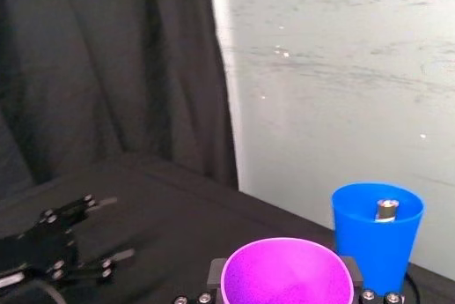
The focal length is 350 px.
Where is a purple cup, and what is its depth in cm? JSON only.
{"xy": [288, 287], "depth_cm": 16.6}
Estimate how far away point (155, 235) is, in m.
0.539
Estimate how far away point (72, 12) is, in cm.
68.5
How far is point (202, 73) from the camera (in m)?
0.887
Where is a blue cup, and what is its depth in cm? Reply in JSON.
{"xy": [379, 246], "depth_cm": 22.8}
